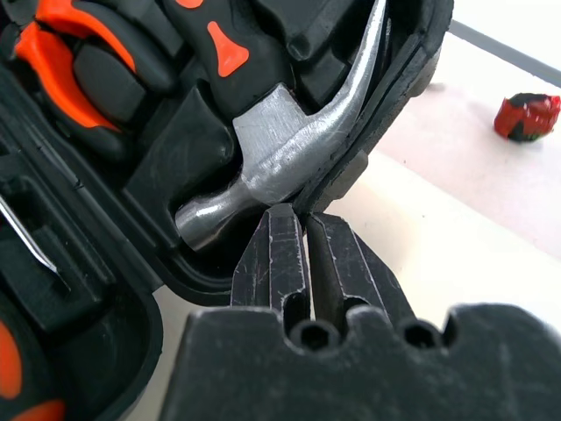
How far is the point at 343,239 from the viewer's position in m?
0.085

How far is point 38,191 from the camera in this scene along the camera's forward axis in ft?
0.507

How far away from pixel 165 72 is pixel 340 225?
0.342ft

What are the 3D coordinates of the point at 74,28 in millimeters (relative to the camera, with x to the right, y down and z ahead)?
(-95, -85, 164)

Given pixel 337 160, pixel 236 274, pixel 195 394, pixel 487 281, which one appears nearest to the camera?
pixel 195 394

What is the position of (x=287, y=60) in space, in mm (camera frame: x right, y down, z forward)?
(4, -54, 127)

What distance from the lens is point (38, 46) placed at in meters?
0.171

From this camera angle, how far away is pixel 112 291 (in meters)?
0.137

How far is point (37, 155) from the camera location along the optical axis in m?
0.165

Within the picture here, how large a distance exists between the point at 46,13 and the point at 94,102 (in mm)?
47

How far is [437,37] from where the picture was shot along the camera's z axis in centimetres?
10.5

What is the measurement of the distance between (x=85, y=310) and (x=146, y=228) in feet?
0.128

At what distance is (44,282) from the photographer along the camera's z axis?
0.131 metres

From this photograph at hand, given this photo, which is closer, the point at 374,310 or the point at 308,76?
the point at 374,310

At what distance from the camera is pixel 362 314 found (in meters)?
0.062

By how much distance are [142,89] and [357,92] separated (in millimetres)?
95

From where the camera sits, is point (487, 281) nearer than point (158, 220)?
No

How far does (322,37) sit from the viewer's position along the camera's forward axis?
121 mm

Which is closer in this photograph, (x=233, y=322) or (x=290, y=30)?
(x=233, y=322)

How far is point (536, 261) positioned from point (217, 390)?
26.5 cm

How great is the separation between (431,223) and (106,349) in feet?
0.677

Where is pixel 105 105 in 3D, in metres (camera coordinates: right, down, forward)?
(-0.081, -0.049, 0.164)

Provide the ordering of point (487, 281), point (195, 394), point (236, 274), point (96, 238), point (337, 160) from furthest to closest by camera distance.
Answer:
1. point (487, 281)
2. point (96, 238)
3. point (337, 160)
4. point (236, 274)
5. point (195, 394)
